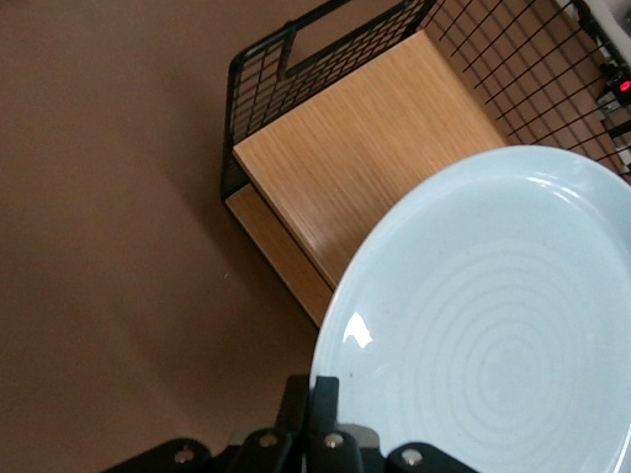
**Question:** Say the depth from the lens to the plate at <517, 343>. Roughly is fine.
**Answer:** About 19 cm from the camera.

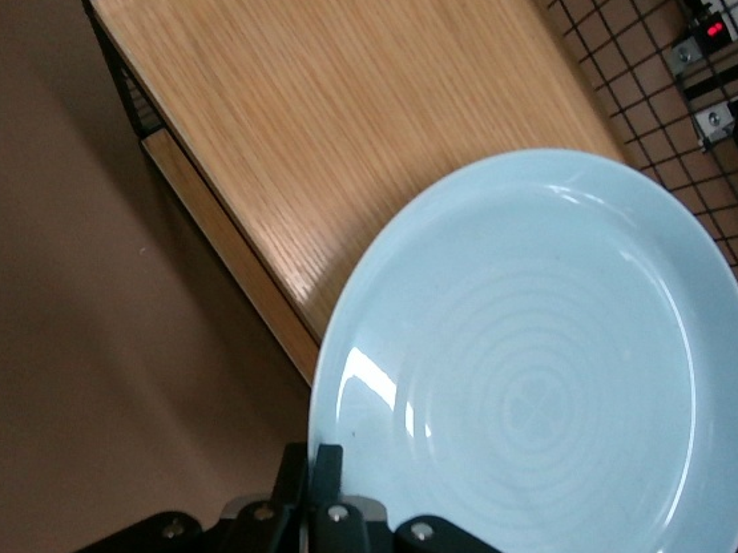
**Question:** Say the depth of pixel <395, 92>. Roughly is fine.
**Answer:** About 19 cm from the camera.

